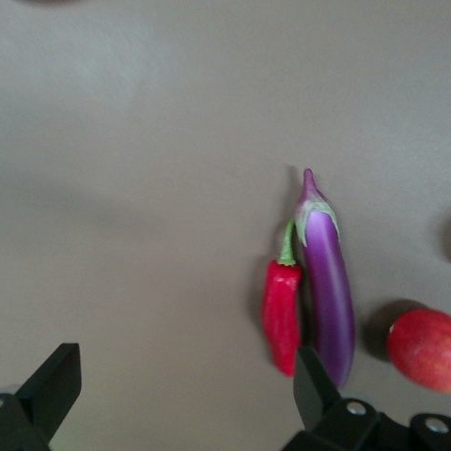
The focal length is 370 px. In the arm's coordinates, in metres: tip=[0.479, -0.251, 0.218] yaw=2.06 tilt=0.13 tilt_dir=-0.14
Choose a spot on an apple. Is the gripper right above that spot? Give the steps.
Apple: pixel (433, 349)
Where the gripper would land: (217, 246)
Error right in the picture ≈ 0.202 m
Error up in the picture ≈ -0.084 m
Picture right, in the arm's axes = (cos(yaw), sin(yaw)) = (cos(2.06), sin(2.06)) = (-0.470, 0.883)
Picture up, in the arm's axes = (-sin(yaw), cos(yaw)) = (-0.883, -0.470)
Move = error right × picture right + error up × picture up = 0.202 × (-0.470, 0.883) + (-0.084) × (-0.883, -0.470) = (-0.021, 0.218) m
Goal = tip + move = (0.479, -0.251) + (-0.021, 0.218) = (0.458, -0.033) m
Length of the move = √((-0.021)² + 0.218²) = 0.219 m
Lined up (within 0.02 m)? 0.219 ≥ 0.02, so no
